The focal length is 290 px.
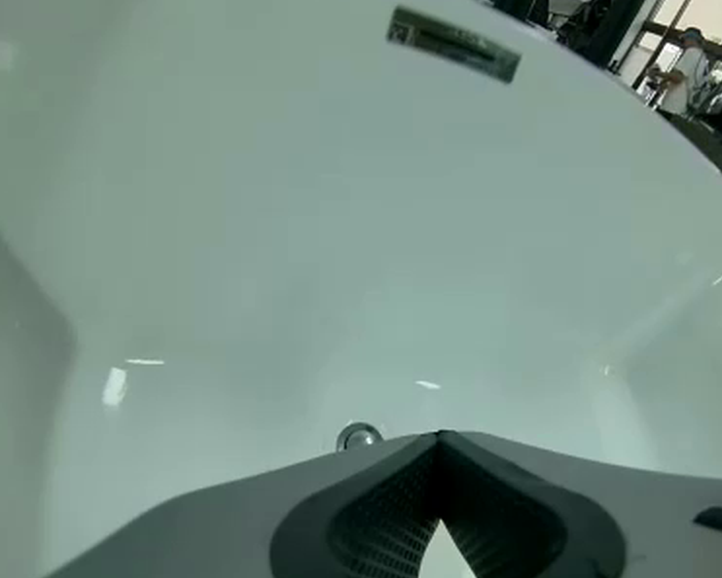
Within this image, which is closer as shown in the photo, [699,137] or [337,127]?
[337,127]

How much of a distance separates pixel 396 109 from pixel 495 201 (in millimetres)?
141

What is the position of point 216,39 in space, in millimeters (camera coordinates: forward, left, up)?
(185, 123, 186)

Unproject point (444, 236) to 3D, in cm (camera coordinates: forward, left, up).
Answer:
(31.7, -9.2, 6.0)

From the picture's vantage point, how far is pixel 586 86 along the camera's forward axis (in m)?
0.181

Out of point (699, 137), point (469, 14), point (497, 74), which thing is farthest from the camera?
point (699, 137)

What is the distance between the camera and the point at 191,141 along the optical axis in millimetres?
246

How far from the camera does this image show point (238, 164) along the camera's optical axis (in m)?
0.265

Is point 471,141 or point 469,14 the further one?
point 471,141

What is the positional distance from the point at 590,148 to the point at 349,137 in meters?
0.246

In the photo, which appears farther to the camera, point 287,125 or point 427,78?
point 287,125

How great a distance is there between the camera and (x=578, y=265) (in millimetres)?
334

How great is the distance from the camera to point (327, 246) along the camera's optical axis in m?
0.332

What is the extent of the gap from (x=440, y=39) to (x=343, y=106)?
94mm

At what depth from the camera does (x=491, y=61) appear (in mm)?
183

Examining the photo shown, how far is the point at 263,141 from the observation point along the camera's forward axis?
248 millimetres

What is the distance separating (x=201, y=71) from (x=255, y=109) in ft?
0.185

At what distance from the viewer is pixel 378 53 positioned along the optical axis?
0.625ft

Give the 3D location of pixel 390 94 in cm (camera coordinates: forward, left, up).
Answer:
(21.4, -1.7, 15.9)

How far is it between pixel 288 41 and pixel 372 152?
0.114 m

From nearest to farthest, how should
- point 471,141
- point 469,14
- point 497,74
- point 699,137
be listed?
point 469,14, point 497,74, point 471,141, point 699,137

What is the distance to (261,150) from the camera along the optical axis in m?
0.255

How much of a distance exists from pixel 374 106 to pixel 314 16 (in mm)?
84
